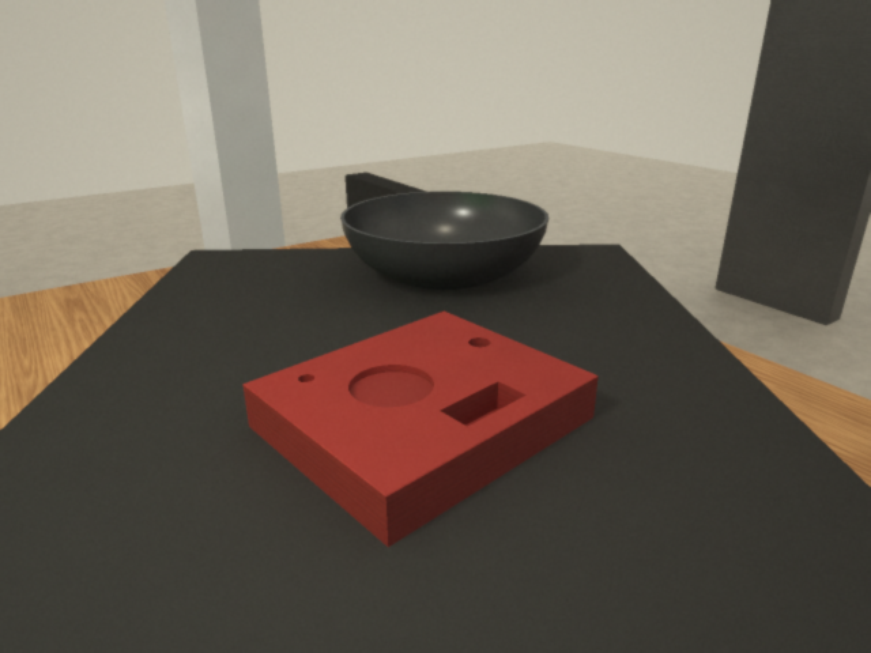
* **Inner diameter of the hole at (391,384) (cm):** 4.6
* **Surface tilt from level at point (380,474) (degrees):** 0
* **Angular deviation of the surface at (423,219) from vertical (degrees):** 33
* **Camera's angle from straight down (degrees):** 66
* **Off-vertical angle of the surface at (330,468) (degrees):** 0
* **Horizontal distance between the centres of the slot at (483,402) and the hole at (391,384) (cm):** 5.2
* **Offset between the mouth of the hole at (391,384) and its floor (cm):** 0.5
